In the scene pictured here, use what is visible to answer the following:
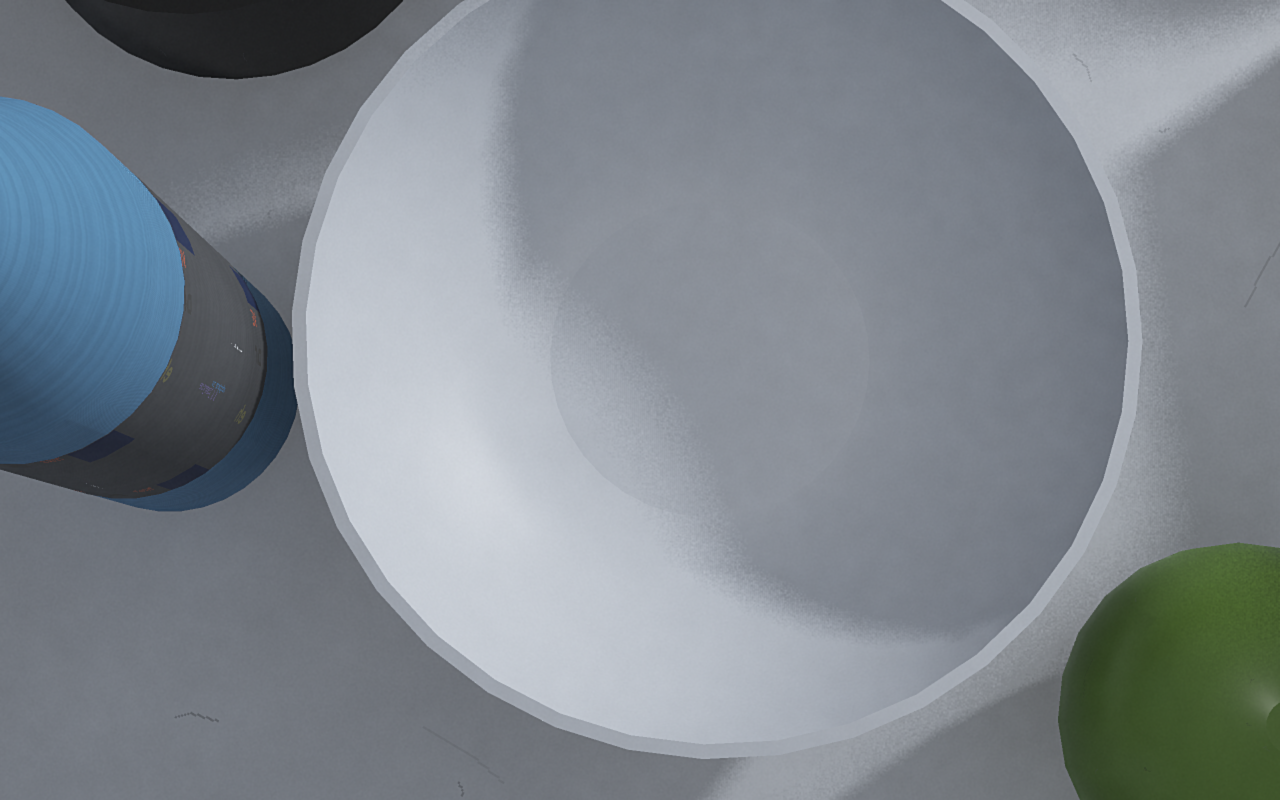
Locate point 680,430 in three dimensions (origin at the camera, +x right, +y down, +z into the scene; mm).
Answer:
(9, 7, 449)

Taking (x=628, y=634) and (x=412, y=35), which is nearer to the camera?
(x=628, y=634)

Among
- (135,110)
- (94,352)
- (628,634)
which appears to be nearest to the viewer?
(94,352)

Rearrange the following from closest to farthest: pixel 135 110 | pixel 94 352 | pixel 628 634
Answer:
pixel 94 352 < pixel 628 634 < pixel 135 110

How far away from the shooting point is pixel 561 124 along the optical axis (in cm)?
44.8

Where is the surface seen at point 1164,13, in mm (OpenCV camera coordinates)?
(127, -94, 466)

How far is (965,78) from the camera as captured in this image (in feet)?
1.407

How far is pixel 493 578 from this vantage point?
0.427m

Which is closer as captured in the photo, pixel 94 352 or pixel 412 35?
pixel 94 352

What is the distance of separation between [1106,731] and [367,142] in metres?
0.199

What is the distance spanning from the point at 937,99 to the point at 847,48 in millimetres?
24

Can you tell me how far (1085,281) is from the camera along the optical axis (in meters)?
0.421

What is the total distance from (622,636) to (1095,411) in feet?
0.376

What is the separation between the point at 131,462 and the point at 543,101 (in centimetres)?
13.4

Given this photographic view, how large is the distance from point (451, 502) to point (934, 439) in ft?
0.367

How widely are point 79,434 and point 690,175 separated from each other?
17.8cm

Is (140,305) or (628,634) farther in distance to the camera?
(628,634)

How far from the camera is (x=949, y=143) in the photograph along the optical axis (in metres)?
0.439

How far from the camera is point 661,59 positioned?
44.5 cm

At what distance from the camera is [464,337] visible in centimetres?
44.6

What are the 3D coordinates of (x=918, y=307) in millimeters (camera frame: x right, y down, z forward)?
(65, -22, 451)

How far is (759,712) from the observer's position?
41.0 cm

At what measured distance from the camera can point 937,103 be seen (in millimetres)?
437
